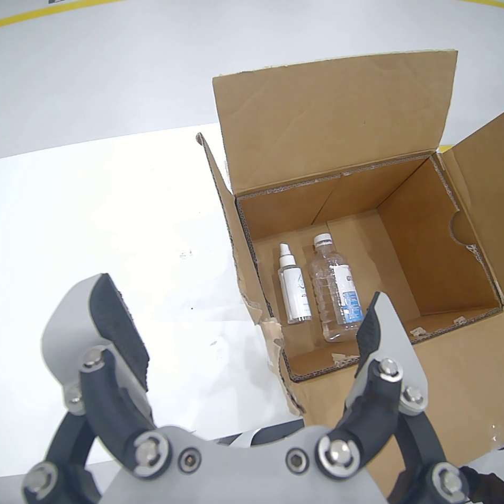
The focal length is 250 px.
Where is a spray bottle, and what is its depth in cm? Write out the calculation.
Position in the image: (293, 286)
Opposite edges: (284, 243), (300, 321)
Apparent size = sqrt((300 - 284)**2 + (321 - 243)**2) = 80 px
True size ~ 13.7 cm
Depth = focal length * true size / apparent size = 250 * 13.7 / 80 = 42.8 cm
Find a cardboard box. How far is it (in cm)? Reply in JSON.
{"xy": [448, 381], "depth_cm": 25.9}
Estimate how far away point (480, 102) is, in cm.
139.7
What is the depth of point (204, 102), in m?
1.279
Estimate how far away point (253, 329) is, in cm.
44.2
